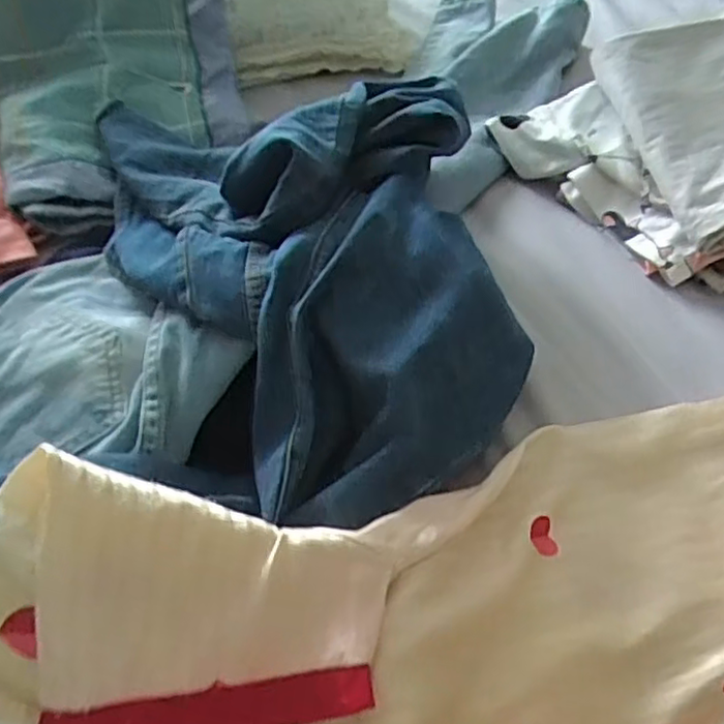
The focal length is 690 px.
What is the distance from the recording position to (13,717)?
0.318 m

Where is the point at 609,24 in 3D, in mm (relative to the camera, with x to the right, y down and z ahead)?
(311, -425, 872)

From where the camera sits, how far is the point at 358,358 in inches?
16.34

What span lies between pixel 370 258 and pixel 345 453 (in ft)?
0.412

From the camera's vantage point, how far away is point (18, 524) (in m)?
0.324

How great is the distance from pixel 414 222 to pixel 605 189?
247 mm

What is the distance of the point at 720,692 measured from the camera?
1.243 ft

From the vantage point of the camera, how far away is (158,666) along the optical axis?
33.1cm

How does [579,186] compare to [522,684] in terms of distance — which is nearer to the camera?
[522,684]

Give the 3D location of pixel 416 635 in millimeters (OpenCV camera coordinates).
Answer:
(28, 143, 362)

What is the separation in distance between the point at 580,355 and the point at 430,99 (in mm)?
228

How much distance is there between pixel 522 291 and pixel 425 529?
0.262 metres

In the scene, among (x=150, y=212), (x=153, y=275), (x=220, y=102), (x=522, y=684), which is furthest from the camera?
(x=220, y=102)

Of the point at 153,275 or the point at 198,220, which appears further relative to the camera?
the point at 198,220

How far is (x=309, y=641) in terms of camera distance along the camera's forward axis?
13.57 inches

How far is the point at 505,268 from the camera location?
588 millimetres

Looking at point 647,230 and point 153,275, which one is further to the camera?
point 647,230

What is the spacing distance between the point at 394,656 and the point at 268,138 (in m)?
0.335

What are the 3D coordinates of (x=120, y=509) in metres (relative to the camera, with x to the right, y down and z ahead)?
(-0.118, 0.072, 0.339)

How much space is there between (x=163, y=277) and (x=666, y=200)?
40.8 cm

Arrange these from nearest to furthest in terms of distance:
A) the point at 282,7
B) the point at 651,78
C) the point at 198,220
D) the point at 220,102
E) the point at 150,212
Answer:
the point at 198,220 < the point at 150,212 < the point at 651,78 < the point at 220,102 < the point at 282,7

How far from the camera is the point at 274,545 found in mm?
367

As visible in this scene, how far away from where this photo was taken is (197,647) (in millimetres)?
337
